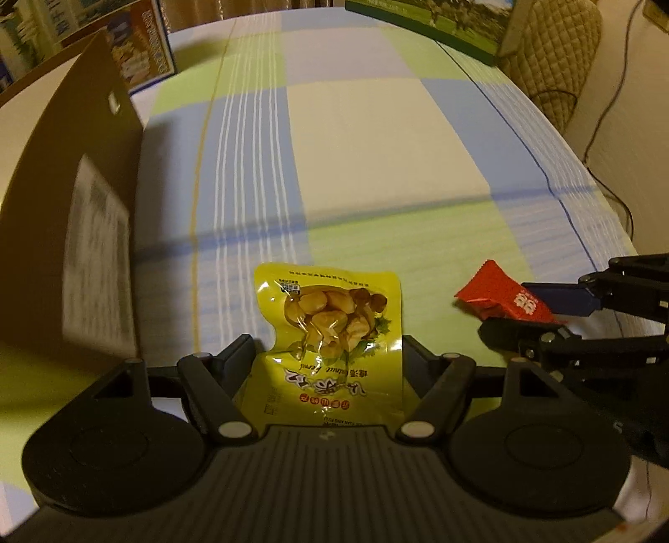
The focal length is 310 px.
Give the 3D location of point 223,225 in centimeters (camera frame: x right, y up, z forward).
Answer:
(-6.9, 2.6, 19.7)

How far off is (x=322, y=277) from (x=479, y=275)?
0.300 feet

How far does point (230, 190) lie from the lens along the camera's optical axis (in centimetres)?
21.1

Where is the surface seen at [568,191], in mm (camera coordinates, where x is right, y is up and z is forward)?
(226, 68, 223)

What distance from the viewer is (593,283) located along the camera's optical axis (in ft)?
0.401

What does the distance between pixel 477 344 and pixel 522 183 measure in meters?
0.152

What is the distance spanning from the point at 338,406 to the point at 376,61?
350mm

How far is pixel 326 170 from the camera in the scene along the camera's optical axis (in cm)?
22.0

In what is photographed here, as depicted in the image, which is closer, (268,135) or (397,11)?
(268,135)

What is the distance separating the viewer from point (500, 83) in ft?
0.993

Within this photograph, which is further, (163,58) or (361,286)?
(163,58)

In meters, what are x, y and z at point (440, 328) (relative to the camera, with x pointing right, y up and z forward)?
(0.064, -0.037, 0.168)

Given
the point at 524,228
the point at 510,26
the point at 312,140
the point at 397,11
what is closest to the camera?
the point at 524,228

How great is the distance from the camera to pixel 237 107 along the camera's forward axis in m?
0.258

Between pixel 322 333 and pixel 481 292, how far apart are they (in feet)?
0.298

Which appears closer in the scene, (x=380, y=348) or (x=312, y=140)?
(x=380, y=348)

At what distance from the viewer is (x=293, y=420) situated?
12.9 cm

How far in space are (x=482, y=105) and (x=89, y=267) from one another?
0.365m

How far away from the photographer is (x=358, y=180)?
21.6cm

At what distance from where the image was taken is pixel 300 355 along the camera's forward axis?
0.141 metres

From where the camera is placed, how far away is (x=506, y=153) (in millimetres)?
239

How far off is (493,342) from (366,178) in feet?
0.459

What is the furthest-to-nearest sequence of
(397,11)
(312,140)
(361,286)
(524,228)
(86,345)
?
(397,11) → (312,140) → (524,228) → (361,286) → (86,345)
